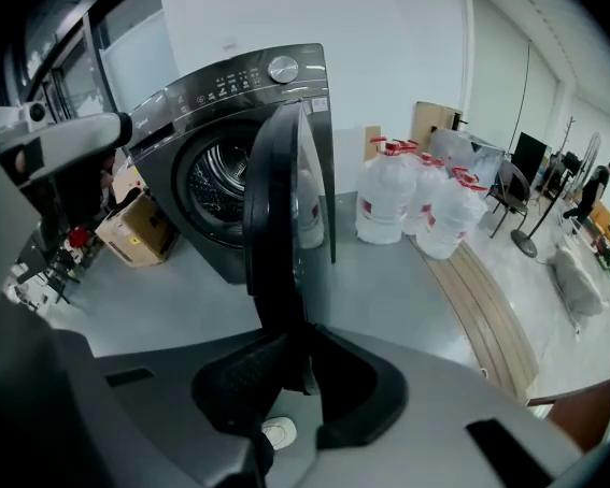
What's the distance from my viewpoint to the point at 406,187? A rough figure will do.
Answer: 655 millimeters
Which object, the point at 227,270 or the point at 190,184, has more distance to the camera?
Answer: the point at 227,270
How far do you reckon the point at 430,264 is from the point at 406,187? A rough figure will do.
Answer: 517 millimeters
